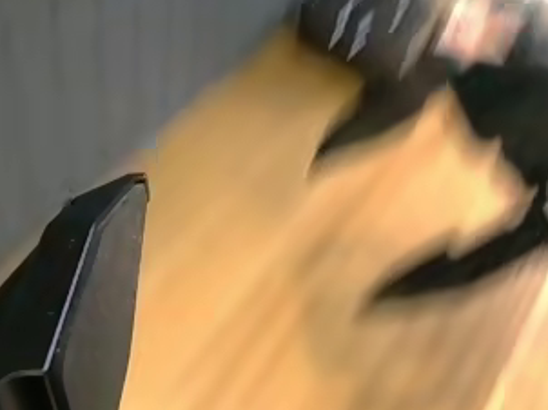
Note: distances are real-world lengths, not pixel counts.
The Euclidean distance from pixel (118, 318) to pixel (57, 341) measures 2.6 centimeters.
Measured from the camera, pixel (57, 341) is 8.6 centimeters away.
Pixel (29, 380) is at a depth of 8.2 centimeters.
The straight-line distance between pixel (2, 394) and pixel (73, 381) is 0.9 centimeters.
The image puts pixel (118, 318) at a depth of 11.1 centimeters.
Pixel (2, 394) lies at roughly 8.1 centimeters from the camera.
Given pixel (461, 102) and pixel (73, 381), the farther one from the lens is pixel (461, 102).
